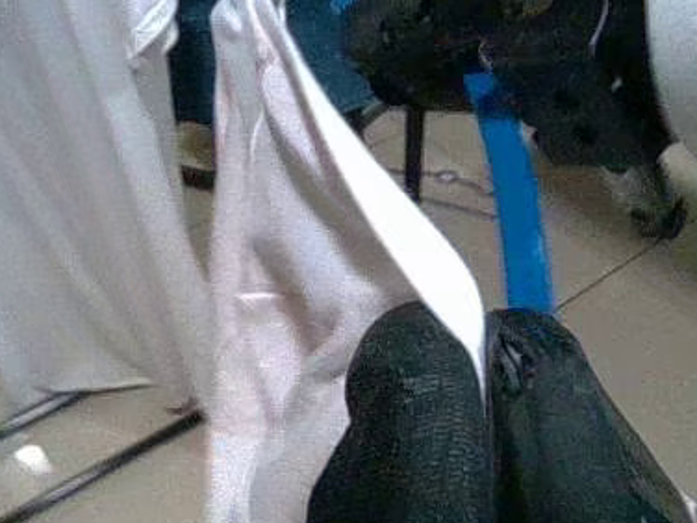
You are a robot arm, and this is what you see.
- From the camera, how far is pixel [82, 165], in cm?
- 75.7 cm
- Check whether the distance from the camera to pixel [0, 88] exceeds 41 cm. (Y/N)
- Y
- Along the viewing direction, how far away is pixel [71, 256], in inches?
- 34.3 in
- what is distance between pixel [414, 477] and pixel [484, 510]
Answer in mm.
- 6 mm
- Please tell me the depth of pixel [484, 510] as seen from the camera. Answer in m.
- 0.060 m
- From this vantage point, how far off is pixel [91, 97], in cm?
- 69.9 cm
